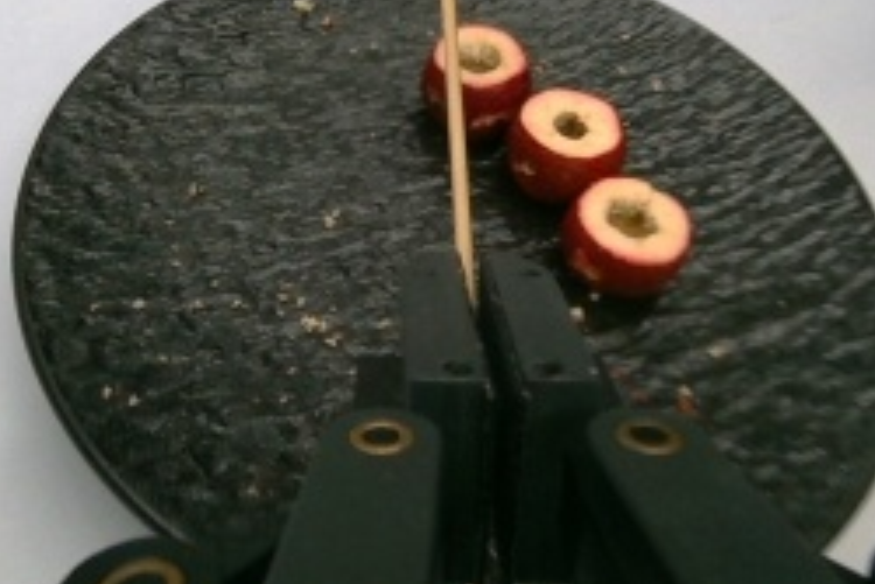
1. Find the distance between the fruit slice at (565, 141) and the camera. Measure in inches.
~7.5 inches
2. For this image, determine the depth of the black round plate at (236, 187). Measure in inches.
~7.4 inches
3. What's the actual width across the fruit slice at (565, 141)? Measure in inches.
~1.1 inches
